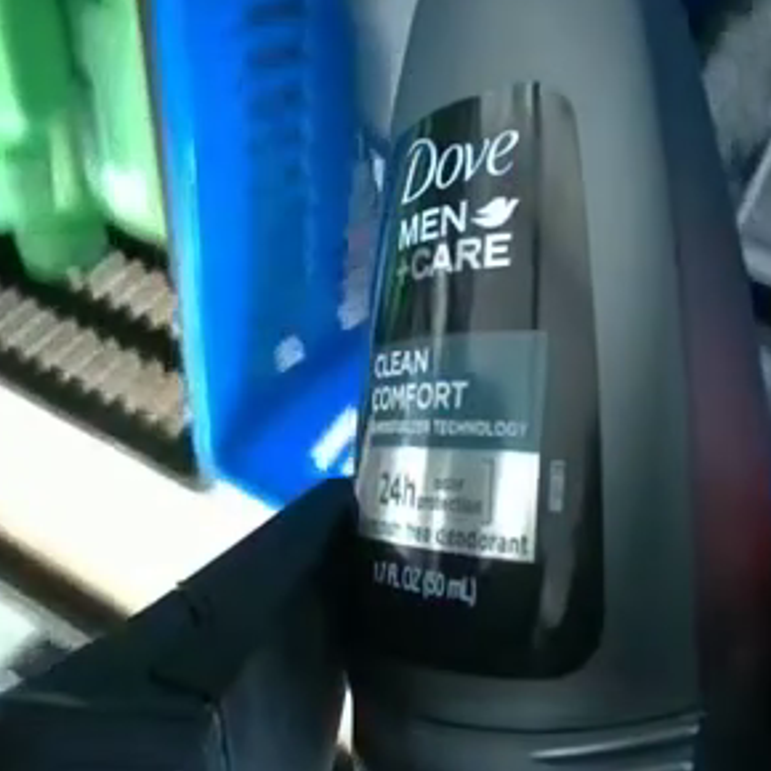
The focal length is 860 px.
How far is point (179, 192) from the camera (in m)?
0.132
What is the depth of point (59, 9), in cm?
15.5
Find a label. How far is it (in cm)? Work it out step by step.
Pixel: (482, 440)
Endpoints: (477, 99), (477, 671)
Size in pixels = 671 - 99 = 572 px
True size ≈ 5.0 cm
Distance = focal length · true size / size in pixels = 860 · 5.0 / 572 = 7.5 cm
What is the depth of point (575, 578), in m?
0.068
